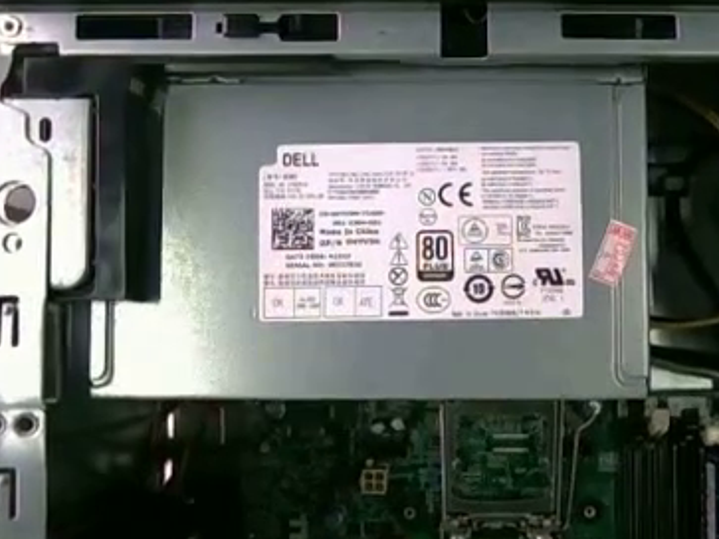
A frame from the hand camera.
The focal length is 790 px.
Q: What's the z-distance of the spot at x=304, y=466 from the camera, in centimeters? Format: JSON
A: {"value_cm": 32.7}
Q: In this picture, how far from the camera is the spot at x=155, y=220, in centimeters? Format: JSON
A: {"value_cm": 19.4}
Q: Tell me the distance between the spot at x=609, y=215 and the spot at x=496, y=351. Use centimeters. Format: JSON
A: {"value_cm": 4.3}
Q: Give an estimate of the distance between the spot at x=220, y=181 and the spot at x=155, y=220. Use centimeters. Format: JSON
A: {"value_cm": 1.8}
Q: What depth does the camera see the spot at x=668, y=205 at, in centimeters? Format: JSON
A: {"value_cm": 33.0}
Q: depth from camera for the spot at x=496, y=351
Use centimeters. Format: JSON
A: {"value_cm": 18.4}
